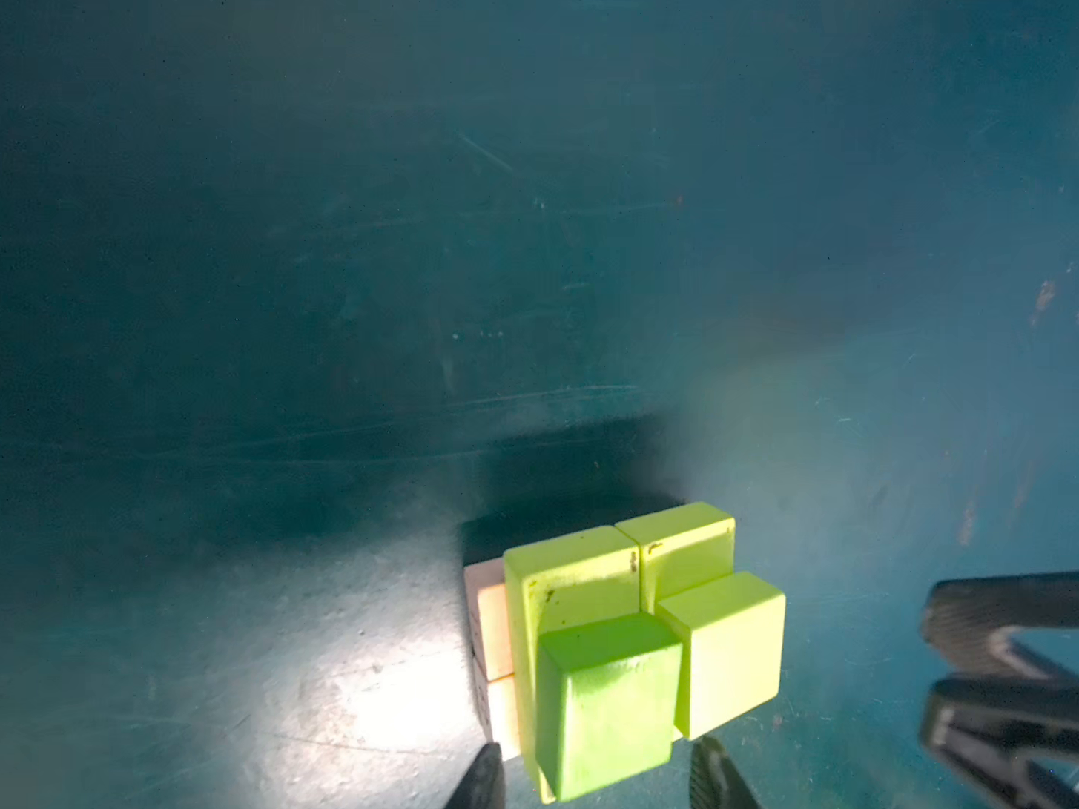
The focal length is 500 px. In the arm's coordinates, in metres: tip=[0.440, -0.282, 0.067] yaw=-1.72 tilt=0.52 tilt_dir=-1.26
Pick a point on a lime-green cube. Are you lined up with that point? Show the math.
Lime-green cube: at (684, 537)
Where the gripper would land: (565, 717)
Gap right in the image: about 0.040 m
Gap up in the image: about 0.026 m
Image right, in the arm's axes = (cos(yaw), sin(yaw)) = (cos(-1.72), sin(-1.72)) = (-0.149, -0.989)
Image up, in the arm's axes = (-sin(yaw), cos(yaw)) = (0.989, -0.149)
Move = gap right * image right + gap up * image up = 0.040 * (-0.149, -0.989) + 0.026 * (0.989, -0.149) = (0.020, -0.043) m
New position = tip + move = (0.440, -0.282) + (0.020, -0.043) = (0.460, -0.325) m
Distance to move = sqrt(0.020^2 + (-0.043)^2) = 0.047 m
Lined up (within 0.02 m)? 0.047 >= 0.02, so no
